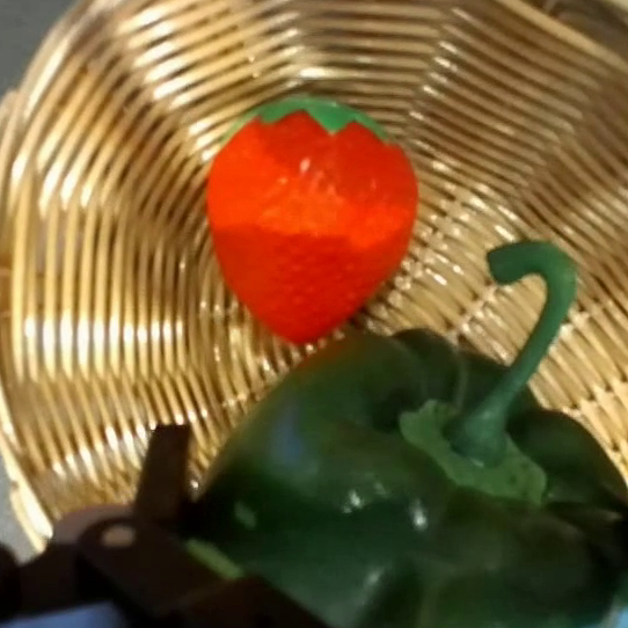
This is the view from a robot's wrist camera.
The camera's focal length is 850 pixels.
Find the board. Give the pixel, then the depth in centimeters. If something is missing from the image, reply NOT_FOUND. NOT_FOUND
Can the camera see the green pepper right now? (yes/no) Yes
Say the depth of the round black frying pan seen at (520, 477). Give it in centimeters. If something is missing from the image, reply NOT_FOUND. NOT_FOUND
Give the pixel coordinates of a red strawberry. If something is missing from the image, reply NOT_FOUND. (312, 216)
Any weaved bowl in view? (yes/no) Yes
